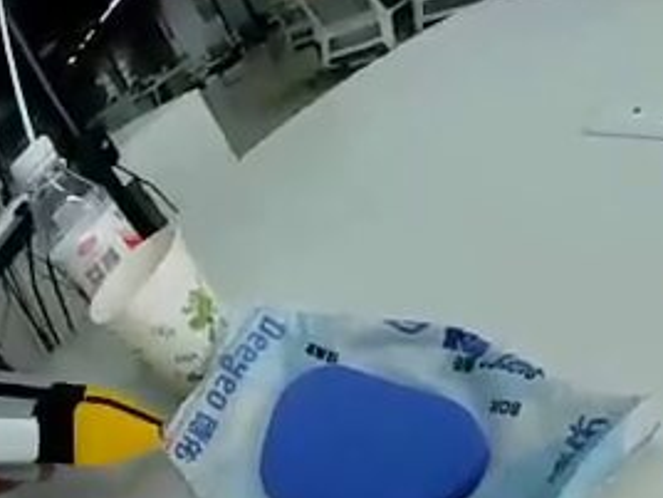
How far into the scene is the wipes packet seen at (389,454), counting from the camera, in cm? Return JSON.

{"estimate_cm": 18.5}

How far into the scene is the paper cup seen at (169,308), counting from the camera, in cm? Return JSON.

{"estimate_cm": 26.6}

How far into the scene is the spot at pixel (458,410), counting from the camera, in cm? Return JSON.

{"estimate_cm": 18.5}

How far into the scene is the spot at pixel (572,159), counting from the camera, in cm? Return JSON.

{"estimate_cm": 30.9}

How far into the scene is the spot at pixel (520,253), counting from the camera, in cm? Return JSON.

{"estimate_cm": 25.7}

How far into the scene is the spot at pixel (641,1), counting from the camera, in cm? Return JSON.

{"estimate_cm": 58.1}

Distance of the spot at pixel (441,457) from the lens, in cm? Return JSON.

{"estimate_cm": 17.2}

